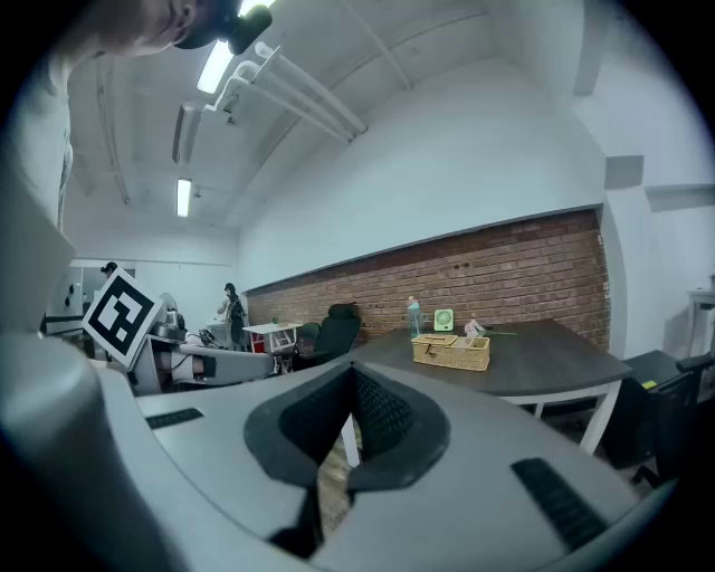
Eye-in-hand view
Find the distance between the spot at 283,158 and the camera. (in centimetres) approx. 206.1 cm
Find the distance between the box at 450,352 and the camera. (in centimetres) approx. 58.3 cm
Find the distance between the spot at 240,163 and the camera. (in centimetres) approx. 203.7 cm
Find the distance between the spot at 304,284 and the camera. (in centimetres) approx. 230.1 cm
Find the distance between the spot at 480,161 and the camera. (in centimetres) approx. 87.7 cm
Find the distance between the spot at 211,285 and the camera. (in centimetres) approx. 334.5 cm
